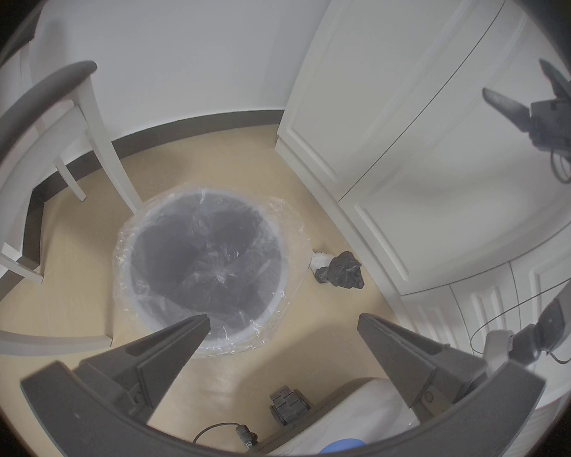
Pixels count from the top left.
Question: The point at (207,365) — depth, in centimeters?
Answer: Estimated at 29.7 centimeters.

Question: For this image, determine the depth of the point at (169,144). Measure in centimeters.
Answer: The camera is 55.8 centimeters from the point at (169,144).

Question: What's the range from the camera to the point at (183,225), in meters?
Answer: Somewhere near 0.241 meters.

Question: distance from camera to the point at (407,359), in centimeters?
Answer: Close to 4.5 centimeters.

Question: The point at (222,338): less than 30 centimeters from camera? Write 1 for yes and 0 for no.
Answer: 1

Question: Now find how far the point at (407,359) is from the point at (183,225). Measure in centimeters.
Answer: Roughly 29.6 centimeters in a straight line.

